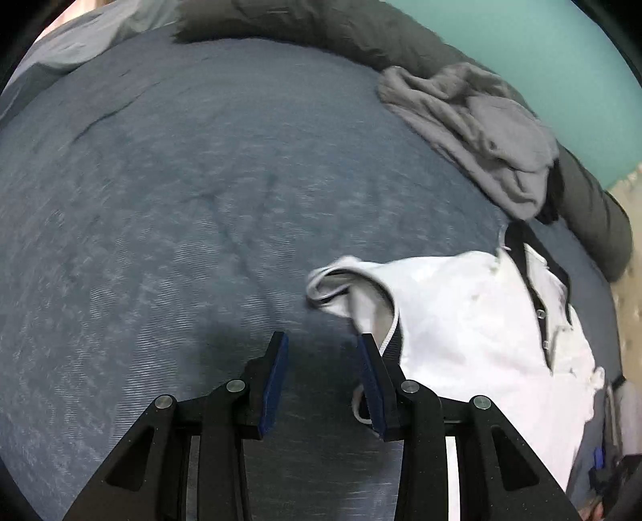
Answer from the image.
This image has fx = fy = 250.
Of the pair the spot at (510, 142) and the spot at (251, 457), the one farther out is the spot at (510, 142).
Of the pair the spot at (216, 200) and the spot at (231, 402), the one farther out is the spot at (216, 200).
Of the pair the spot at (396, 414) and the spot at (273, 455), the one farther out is the spot at (273, 455).
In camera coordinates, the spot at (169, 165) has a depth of 0.164 metres.
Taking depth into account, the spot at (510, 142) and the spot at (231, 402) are 0.518 metres apart.
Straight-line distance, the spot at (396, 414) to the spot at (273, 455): 0.082 metres.
